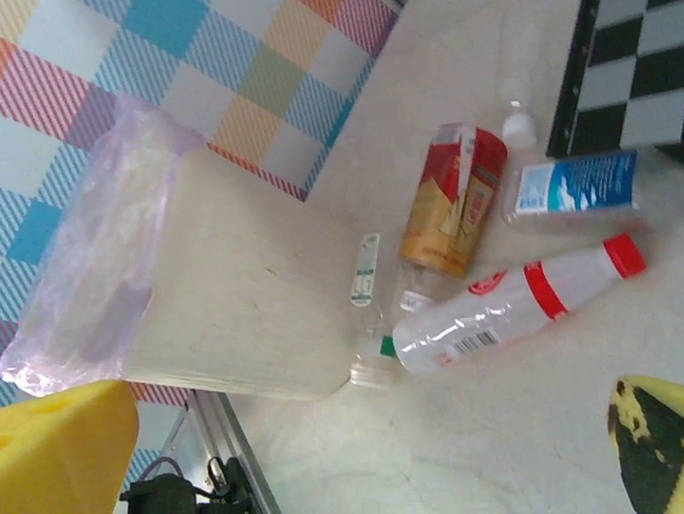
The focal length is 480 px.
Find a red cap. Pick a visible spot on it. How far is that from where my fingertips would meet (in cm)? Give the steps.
Where the fingertips would meet: at (370, 403), depth ≈ 9.3 cm
Red cap: at (621, 249), depth ≈ 33.2 cm
Forward = object depth − fingertip depth = 33.2 − 9.3 = 23.9 cm
Right of the fingertips ≈ 17.9 cm
Down from the fingertips ≈ -1.7 cm
Total distance = √(forward² + right² + down²) = √(23.9² + 17.9² + (-1.7)²) = 29.9 cm
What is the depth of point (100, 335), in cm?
36.5
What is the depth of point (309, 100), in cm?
79.9
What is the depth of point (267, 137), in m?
0.78
